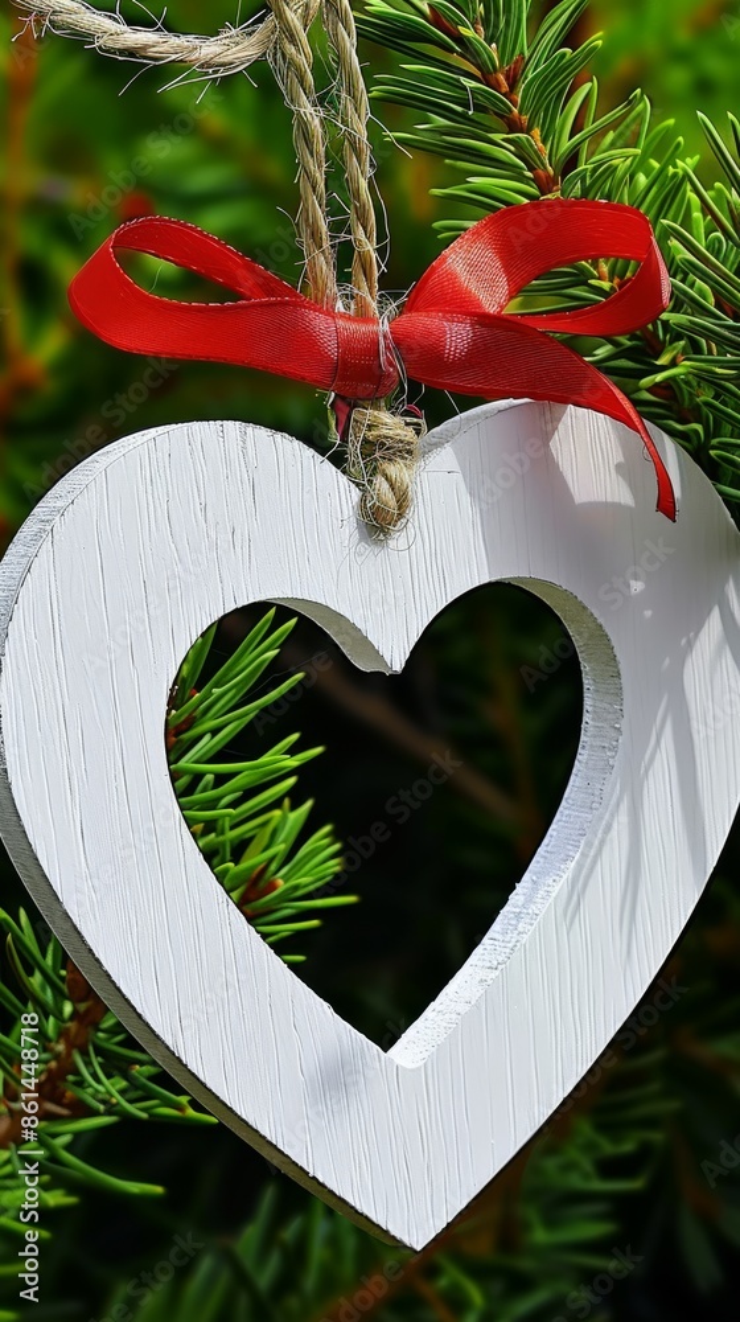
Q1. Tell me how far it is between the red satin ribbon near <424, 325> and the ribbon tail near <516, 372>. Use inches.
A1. 0.5 in

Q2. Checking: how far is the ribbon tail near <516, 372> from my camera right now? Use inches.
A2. 9.8 in

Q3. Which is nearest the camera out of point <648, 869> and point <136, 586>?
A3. Point <136, 586>

